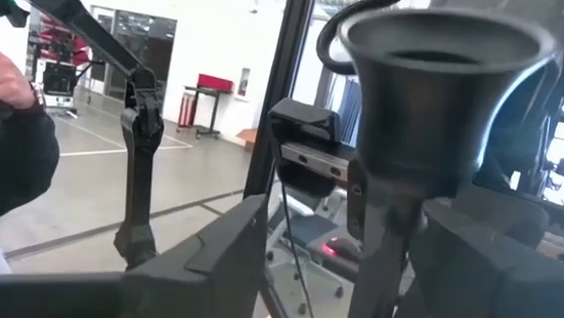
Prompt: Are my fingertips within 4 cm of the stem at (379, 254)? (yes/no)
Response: Yes.

